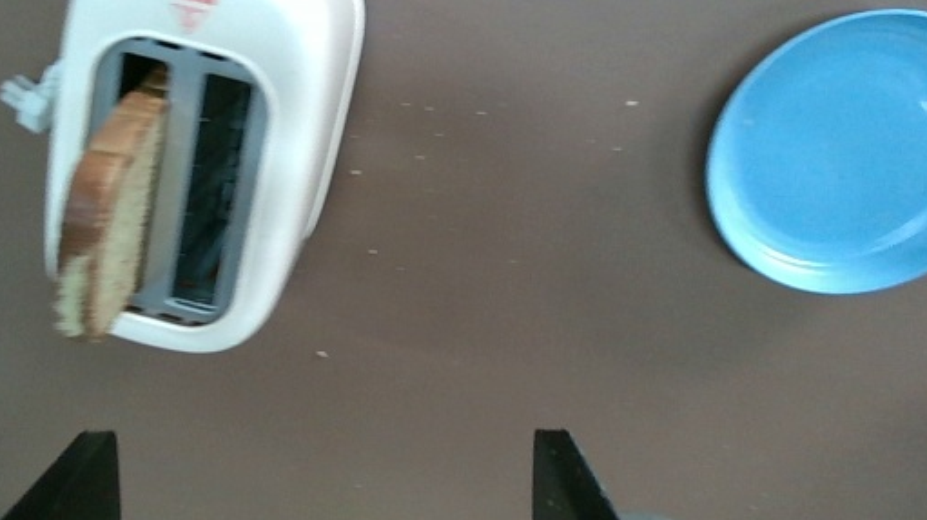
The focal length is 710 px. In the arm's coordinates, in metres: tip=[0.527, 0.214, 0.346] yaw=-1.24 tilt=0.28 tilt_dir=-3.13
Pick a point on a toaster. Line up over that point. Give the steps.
Toaster: pixel (213, 125)
Spot straight below the gripper: (402, 91)
Offset right in the image ≈ -0.089 m
Offset up in the image ≈ 0.017 m, after correcting for the viewing angle (in raw pixels, the point is below the landing spot)
Image right, in the arm's axes = (cos(yaw), sin(yaw)) = (cos(-1.24), sin(-1.24)) = (0.325, -0.946)
Image up, in the arm's axes = (-sin(yaw), cos(yaw)) = (0.946, 0.325)
Move = offset right × image right + offset up × image up = -0.089 × (0.325, -0.946) + 0.017 × (0.946, 0.325) = (-0.013, 0.090) m
New position = tip + move = (0.527, 0.214) + (-0.013, 0.090) = (0.514, 0.304) m
Distance to move = √((-0.013)² + 0.090²) = 0.091 m
Already lined up (within 0.02 m)? 0.091 ≥ 0.02, so no
